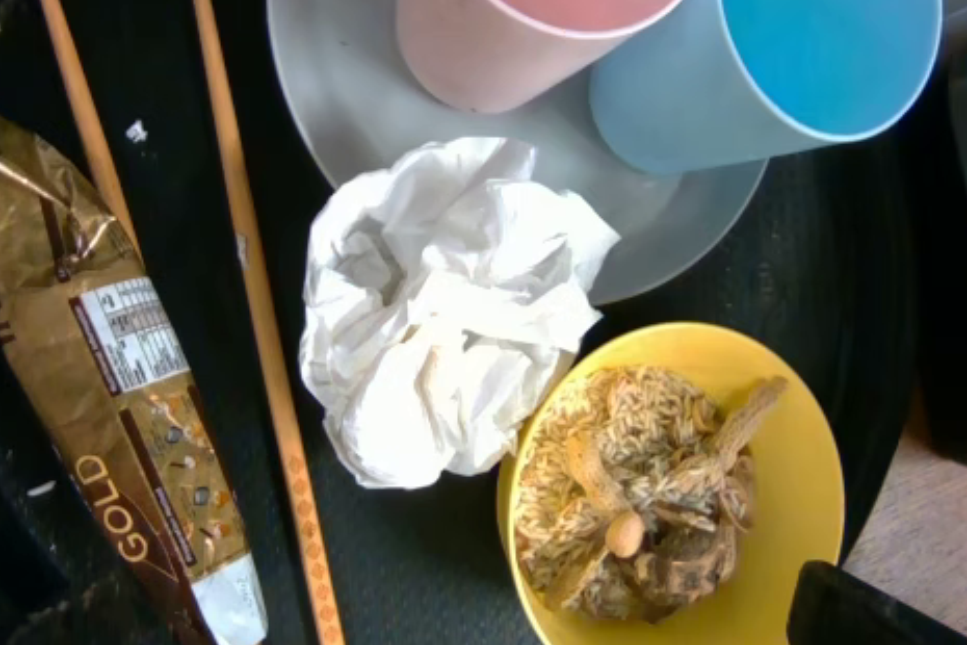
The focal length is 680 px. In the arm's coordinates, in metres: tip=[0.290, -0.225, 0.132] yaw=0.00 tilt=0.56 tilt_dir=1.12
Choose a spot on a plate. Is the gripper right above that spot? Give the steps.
Plate: pixel (367, 113)
Where the gripper would land: (364, 487)
Offset right in the image ≈ 0.000 m
Offset up in the image ≈ 0.121 m
Image right, in the arm's axes = (cos(yaw), sin(yaw)) = (cos(0.00), sin(0.00)) = (1.000, 0.000)
Image up, in the arm's axes = (-sin(yaw), cos(yaw)) = (0.000, 1.000)
Move = offset right × image right + offset up × image up = 0.000 × (1.000, 0.000) + 0.121 × (0.000, 1.000) = (0.000, 0.121) m
New position = tip + move = (0.290, -0.225) + (0.000, 0.121) = (0.290, -0.104) m
Distance to move = √(0.000² + 0.121²) = 0.121 m
Lined up (within 0.02 m)? 0.121 ≥ 0.02, so no
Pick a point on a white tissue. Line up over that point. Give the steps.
White tissue: pixel (458, 250)
Where the gripper would land: (364, 487)
Offset right in the image ≈ 0.021 m
Offset up in the image ≈ 0.068 m
Image right, in the arm's axes = (cos(yaw), sin(yaw)) = (cos(0.00), sin(0.00)) = (1.000, 0.000)
Image up, in the arm's axes = (-sin(yaw), cos(yaw)) = (0.000, 1.000)
Move = offset right × image right + offset up × image up = 0.021 × (1.000, 0.000) + 0.068 × (0.000, 1.000) = (0.021, 0.068) m
New position = tip + move = (0.290, -0.225) + (0.021, 0.068) = (0.311, -0.157) m
Distance to move = √(0.021² + 0.068²) = 0.071 m
Lined up before the move (within 0.02 m)? 0.071 ≥ 0.02, so no
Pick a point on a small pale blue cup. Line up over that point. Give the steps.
Small pale blue cup: pixel (722, 73)
Where the gripper would land: (364, 487)
Offset right in the image ≈ 0.081 m
Offset up in the image ≈ 0.112 m
Image right, in the arm's axes = (cos(yaw), sin(yaw)) = (cos(0.00), sin(0.00)) = (1.000, 0.000)
Image up, in the arm's axes = (-sin(yaw), cos(yaw)) = (0.000, 1.000)
Move = offset right × image right + offset up × image up = 0.081 × (1.000, 0.000) + 0.112 × (0.000, 1.000) = (0.081, 0.112) m
New position = tip + move = (0.290, -0.225) + (0.081, 0.112) = (0.371, -0.113) m
Distance to move = √(0.081² + 0.112²) = 0.138 m
Lined up before the move (within 0.02 m)? 0.138 ≥ 0.02, so no
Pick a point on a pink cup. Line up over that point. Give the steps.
Pink cup: pixel (495, 42)
Where the gripper would land: (364, 487)
Offset right in the image ≈ 0.025 m
Offset up in the image ≈ 0.117 m
Image right, in the arm's axes = (cos(yaw), sin(yaw)) = (cos(0.00), sin(0.00)) = (1.000, 0.000)
Image up, in the arm's axes = (-sin(yaw), cos(yaw)) = (0.000, 1.000)
Move = offset right × image right + offset up × image up = 0.025 × (1.000, 0.000) + 0.117 × (0.000, 1.000) = (0.025, 0.117) m
New position = tip + move = (0.290, -0.225) + (0.025, 0.117) = (0.315, -0.108) m
Distance to move = √(0.025² + 0.117²) = 0.120 m
Lined up before the move (within 0.02 m)? 0.120 ≥ 0.02, so no
